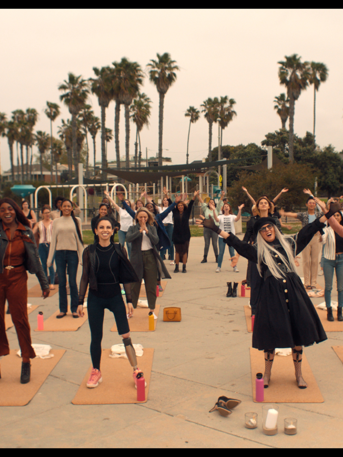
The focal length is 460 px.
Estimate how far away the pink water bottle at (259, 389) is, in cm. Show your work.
Edge pixels: (260, 372), (259, 402)
Real size: about 29.9 cm
Apparent size = sqrt((260 - 259)^2 + (402 - 372)^2) = 30 px
Depth = focal length * real size / apparent size = 460 * 29.9 / 30 = 458.5 cm
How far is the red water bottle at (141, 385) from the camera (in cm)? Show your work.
Edge pixels: (140, 371), (141, 402)
Real size: about 31.2 cm
Apparent size = sqrt((141 - 140)^2 + (402 - 371)^2) = 31 px
Depth = focal length * real size / apparent size = 460 * 31.2 / 31 = 463.0 cm
